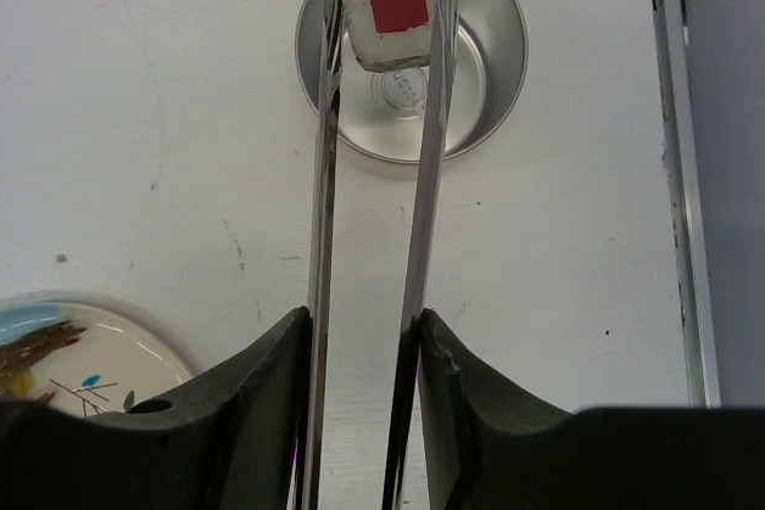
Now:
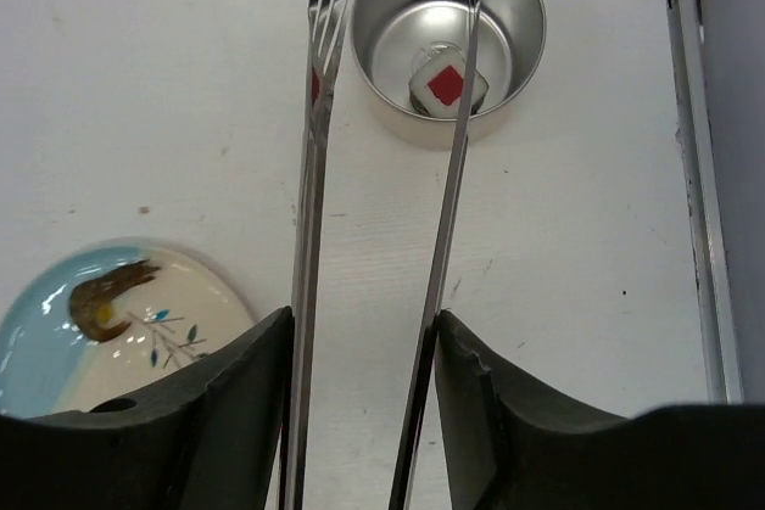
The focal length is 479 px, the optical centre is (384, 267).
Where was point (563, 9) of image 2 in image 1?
[538, 11]
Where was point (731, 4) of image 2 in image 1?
[720, 5]
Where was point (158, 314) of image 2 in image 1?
[87, 381]
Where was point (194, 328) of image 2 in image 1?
[131, 394]
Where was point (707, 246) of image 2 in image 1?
[691, 275]
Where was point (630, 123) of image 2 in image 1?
[612, 143]
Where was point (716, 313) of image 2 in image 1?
[700, 345]
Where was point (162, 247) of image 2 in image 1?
[85, 304]
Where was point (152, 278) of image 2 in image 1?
[77, 340]
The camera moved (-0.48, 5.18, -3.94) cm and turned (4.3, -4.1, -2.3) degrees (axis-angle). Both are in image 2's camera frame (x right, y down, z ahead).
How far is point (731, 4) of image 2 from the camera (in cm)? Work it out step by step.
In image 1: (720, 5)
Lens distortion: small
Without the rotation = (720, 5) rotated by (-4.3, 4.1, 2.3) degrees = (770, 52)
Parallax in y = 52 − 4 = 48 px
Pixels from centre = 52 − 267 = -215 px
Depth = (focal length × move down − pixels from centre × move ahead) ÷ parallax = (479 × 5.18 − (-215) × (-3.94)) ÷ 48 = (2481.22 − 847.1) ÷ 48 = 1634.12 ÷ 48 = 34.0 cm
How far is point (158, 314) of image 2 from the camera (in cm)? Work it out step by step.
In image 1: (87, 381)
Lens distortion: small
Without the rotation = (87, 381) rotated by (-4.3, 4.1, 2.3) degrees = (122, 403)
Parallax in y = 403 − 314 = 89 px
Pixels from centre = 403 − 267 = 136 px
Depth = (focal length × move down − pixels from centre × move ahead) ÷ parallax = (479 × 5.18 − 136 × (-3.94)) ÷ 89 = (2481.22 − (-535.84)) ÷ 89 = 3017.06 ÷ 89 = 33.9 cm
